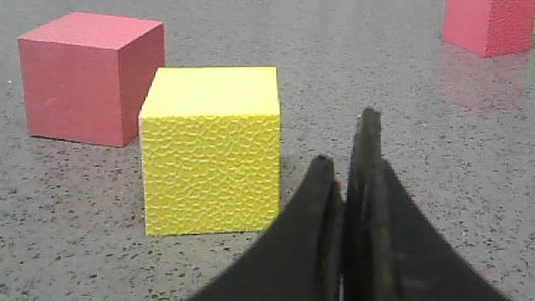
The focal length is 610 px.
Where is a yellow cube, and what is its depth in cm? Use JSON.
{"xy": [209, 121], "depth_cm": 26.5}
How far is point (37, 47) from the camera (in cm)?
34.4
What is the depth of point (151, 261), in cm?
26.3
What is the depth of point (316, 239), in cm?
8.7
